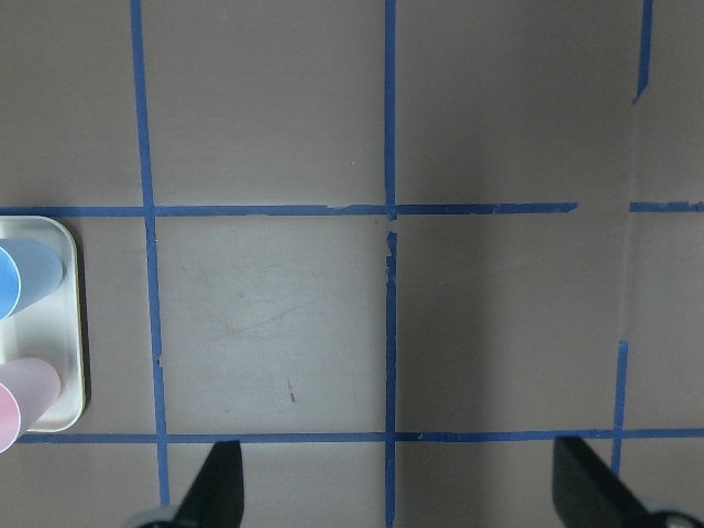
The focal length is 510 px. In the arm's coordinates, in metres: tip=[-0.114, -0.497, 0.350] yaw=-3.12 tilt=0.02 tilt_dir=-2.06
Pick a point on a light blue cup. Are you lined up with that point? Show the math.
Light blue cup: pixel (30, 266)
Spot straight below the gripper: (366, 289)
Error right in the picture ≈ -0.296 m
Error up in the picture ≈ 0.035 m
Picture right, in the arm's axes = (cos(yaw), sin(yaw)) = (cos(-3.12), sin(-3.12)) = (-1.000, -0.022)
Picture up, in the arm's axes = (-sin(yaw), cos(yaw)) = (0.022, -1.000)
Move = error right · picture right + error up · picture up = -0.296 · (-1.000, -0.022) + 0.035 · (0.022, -1.000) = (0.297, -0.028) m
Target = tip + move = (-0.114, -0.497) + (0.297, -0.028) = (0.183, -0.525) m
Distance to move = √(0.297² + (-0.028)²) = 0.298 m
Lined up (within 0.02 m)? 0.298 ≥ 0.02, so no
